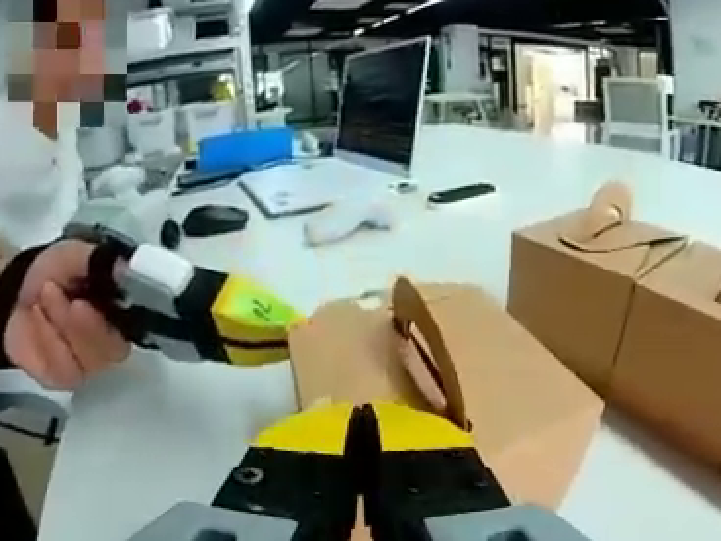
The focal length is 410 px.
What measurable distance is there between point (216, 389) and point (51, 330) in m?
0.12

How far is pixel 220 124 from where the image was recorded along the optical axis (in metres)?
2.01

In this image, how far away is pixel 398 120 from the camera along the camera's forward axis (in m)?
0.69

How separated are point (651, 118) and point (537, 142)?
1.62 metres

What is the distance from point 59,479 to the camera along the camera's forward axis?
172mm

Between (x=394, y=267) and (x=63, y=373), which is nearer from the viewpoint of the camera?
(x=63, y=373)

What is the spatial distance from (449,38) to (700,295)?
18.569ft

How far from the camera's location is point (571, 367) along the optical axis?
9.42 inches

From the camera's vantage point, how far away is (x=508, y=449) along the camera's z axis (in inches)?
4.22

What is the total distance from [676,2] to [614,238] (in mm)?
5530

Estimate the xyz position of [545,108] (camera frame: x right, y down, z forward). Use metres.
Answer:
(2.433, -2.036, 4.699)

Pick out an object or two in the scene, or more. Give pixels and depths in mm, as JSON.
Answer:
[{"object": "phone", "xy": [457, 193], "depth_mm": 611}, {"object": "monitor", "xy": [377, 100], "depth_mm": 762}, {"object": "cut-out handle", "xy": [420, 345], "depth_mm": 157}, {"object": "brown paper box", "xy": [463, 375], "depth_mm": 134}, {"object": "mouse", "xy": [210, 214], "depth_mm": 562}]

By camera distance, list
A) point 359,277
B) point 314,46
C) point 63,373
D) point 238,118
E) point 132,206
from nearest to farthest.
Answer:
1. point 63,373
2. point 132,206
3. point 359,277
4. point 238,118
5. point 314,46

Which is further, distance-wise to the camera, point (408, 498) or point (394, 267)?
point (394, 267)

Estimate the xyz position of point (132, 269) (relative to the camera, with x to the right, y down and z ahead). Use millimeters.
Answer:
(-115, 3, 186)

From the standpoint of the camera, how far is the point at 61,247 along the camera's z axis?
205mm

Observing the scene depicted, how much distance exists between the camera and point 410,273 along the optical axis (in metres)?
0.41

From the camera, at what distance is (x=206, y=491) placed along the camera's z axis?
0.18 m
